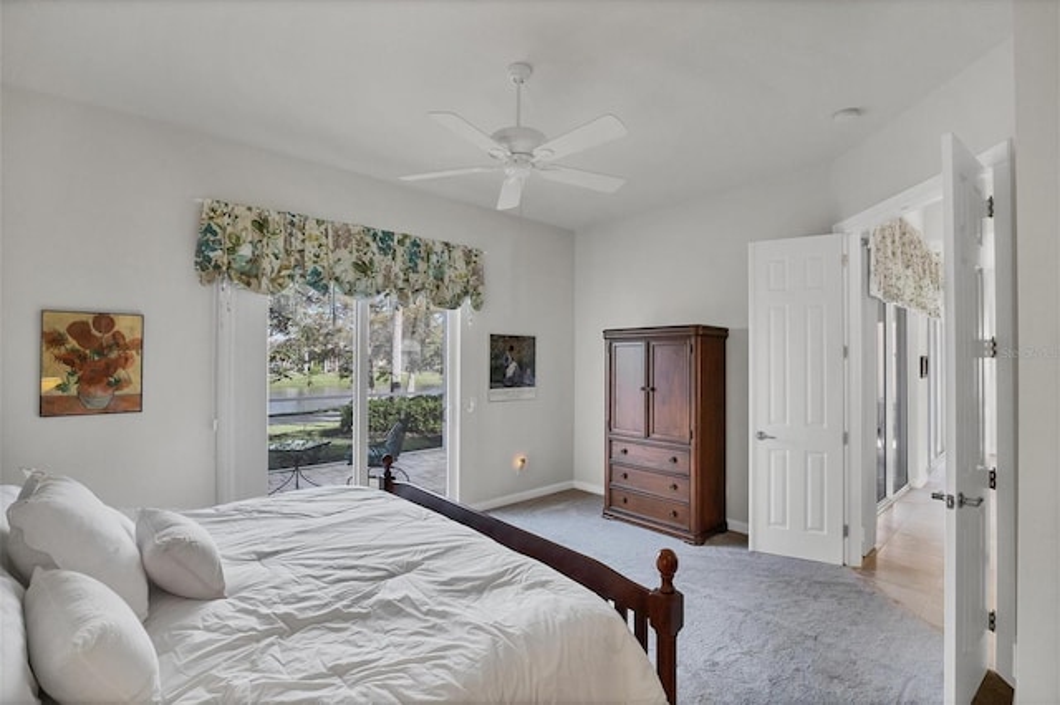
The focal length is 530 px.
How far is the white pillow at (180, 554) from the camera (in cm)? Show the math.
Opposite edges: (179, 513), (179, 596)
True size ≈ 25.4 cm
Apparent size = 596 − 513 = 83 px
Depth = focal length × true size / apparent size = 530 × 25.4 / 83 = 162.2 cm
